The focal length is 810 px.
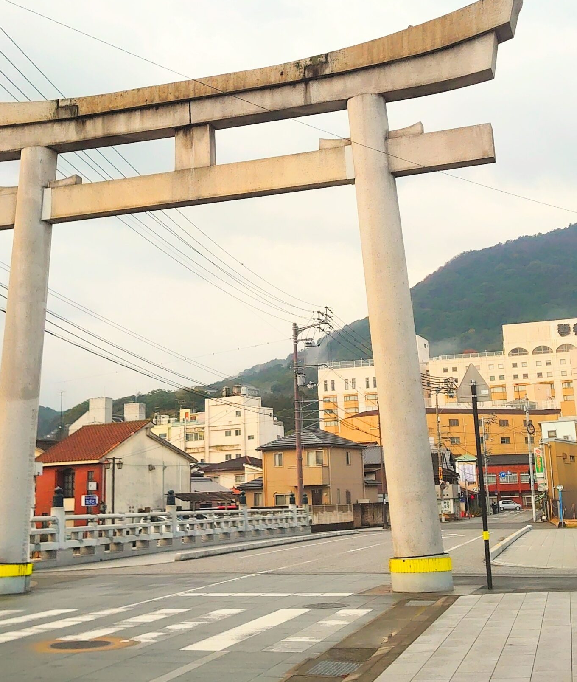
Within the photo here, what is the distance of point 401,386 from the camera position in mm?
13154

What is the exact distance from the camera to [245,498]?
220 feet

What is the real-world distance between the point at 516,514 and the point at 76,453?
4019 centimetres

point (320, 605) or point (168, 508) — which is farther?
point (168, 508)

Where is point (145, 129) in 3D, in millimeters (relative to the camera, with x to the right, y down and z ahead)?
(-2704, -3988, 15246)

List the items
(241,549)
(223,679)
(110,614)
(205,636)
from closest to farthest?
(223,679) < (205,636) < (110,614) < (241,549)

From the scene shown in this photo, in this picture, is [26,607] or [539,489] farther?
[539,489]

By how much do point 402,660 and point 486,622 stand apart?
7.82 feet

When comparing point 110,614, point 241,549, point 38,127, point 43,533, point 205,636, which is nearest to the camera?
point 205,636

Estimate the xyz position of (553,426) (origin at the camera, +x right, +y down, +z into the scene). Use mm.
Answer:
(19174, 6198, 58575)

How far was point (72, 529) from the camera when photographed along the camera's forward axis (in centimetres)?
2214

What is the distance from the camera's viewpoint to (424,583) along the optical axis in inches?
508

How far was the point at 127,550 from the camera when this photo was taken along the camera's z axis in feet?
80.5

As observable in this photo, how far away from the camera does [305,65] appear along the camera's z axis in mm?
14217

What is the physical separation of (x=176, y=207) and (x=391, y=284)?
4463 millimetres

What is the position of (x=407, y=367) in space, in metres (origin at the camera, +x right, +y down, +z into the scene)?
(1.94, 0.44, 13.18)

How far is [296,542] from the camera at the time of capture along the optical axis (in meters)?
30.3

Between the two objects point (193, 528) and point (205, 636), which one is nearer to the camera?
point (205, 636)

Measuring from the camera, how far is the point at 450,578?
520 inches

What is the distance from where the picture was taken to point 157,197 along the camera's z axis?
15014mm

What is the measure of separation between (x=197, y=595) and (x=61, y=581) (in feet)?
15.5

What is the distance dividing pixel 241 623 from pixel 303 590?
12.0 feet

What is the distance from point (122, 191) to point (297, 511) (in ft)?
91.7
